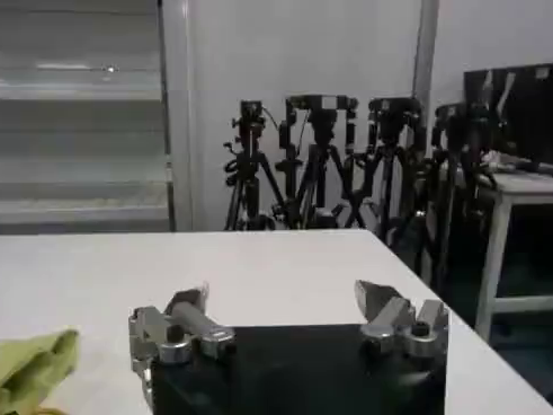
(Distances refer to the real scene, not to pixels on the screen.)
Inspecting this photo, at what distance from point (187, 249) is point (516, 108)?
142.7 cm

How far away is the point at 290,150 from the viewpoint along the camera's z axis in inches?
51.65

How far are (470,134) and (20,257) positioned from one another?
1.450 metres

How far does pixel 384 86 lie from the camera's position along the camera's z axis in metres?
1.791

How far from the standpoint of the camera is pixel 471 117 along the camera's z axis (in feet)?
4.330

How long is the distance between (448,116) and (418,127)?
0.267 m

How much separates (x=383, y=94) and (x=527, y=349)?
1.287m

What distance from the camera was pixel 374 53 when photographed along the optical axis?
5.736 ft

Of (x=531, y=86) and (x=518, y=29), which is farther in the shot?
(x=518, y=29)

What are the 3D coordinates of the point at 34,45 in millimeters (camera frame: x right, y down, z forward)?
(-912, -607, 1403)

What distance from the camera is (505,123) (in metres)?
1.516

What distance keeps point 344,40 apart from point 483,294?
1235mm

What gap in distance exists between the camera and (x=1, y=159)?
143.9 centimetres

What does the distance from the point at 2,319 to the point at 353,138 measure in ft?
4.213

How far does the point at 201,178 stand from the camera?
5.711ft

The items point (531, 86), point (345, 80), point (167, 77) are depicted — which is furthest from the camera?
point (345, 80)

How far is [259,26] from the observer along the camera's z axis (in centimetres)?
164.7

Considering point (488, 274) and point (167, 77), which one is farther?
point (488, 274)

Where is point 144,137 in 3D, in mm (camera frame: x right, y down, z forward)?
(-524, -279, 1488)

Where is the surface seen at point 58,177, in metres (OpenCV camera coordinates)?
(-0.873, -0.119, 1.484)

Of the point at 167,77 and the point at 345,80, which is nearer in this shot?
the point at 167,77

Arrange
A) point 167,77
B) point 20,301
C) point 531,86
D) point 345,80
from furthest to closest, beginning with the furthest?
point 345,80 > point 531,86 > point 167,77 > point 20,301

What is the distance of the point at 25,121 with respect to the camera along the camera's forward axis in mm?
1418
